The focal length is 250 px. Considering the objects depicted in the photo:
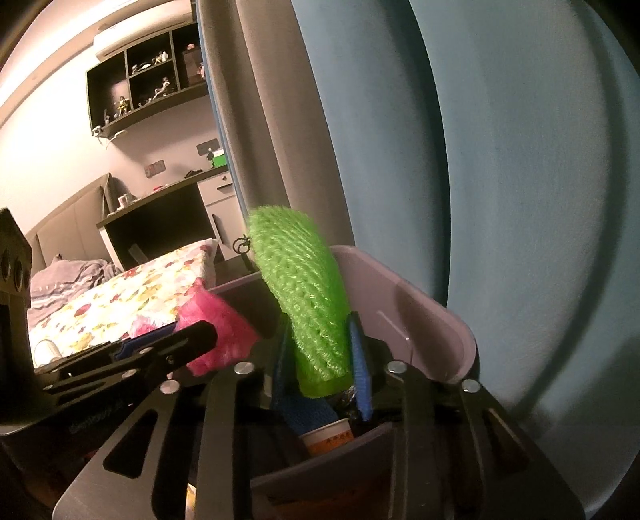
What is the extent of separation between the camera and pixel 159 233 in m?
1.443

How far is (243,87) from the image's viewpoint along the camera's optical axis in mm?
322

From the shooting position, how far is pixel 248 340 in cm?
15.7

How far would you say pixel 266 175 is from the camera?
1.298ft

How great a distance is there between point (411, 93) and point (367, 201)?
122mm

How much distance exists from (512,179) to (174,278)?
0.543 m

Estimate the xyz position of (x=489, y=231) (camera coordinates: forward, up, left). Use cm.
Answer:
(11.2, 1.7, -9.4)

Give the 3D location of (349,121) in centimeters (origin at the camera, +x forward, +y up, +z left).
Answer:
(20.0, 12.8, -2.8)

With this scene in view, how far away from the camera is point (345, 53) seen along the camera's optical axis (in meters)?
0.150

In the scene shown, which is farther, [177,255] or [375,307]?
[177,255]

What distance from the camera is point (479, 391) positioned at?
6.2 cm

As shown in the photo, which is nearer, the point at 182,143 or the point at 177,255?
the point at 177,255

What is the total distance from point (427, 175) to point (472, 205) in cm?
5.1

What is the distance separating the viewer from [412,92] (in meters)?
0.133

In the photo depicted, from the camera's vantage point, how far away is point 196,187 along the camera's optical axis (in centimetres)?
127.7

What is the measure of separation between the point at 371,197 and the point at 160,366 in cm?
21.7

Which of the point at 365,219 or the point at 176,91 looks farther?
the point at 176,91
